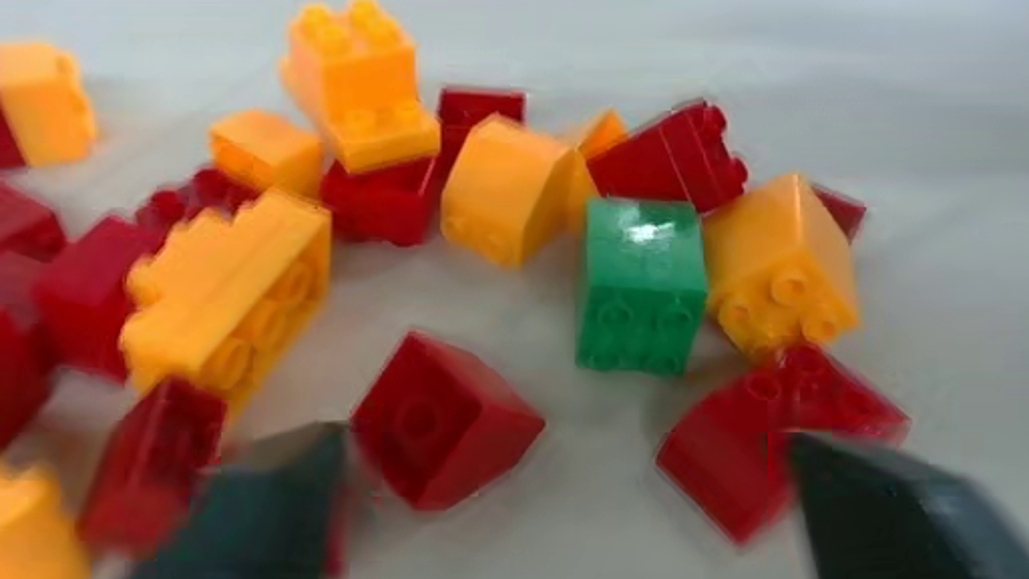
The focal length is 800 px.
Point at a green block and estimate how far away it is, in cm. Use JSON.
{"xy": [642, 278], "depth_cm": 19.3}
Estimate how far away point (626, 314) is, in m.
0.197
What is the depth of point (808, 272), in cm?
19.3
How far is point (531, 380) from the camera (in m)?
0.215
